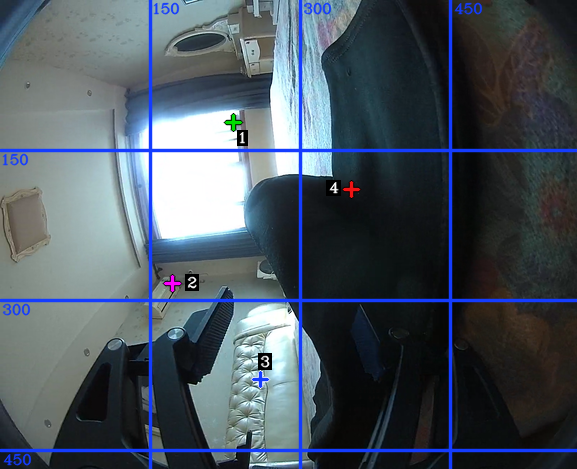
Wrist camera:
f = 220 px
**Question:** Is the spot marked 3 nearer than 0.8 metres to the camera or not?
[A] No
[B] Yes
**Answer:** [A] No

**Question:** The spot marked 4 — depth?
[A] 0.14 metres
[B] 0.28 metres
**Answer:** [A] 0.14 metres

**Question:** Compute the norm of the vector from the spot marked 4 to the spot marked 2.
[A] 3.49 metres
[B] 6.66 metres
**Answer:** [A] 3.49 metres

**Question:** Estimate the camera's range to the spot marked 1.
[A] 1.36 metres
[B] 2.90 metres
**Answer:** [B] 2.90 metres

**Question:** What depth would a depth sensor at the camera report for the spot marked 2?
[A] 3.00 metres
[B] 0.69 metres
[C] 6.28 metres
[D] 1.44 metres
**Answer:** [A] 3.00 metres

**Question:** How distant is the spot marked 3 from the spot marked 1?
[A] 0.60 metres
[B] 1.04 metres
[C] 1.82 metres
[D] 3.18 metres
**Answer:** [D] 3.18 metres

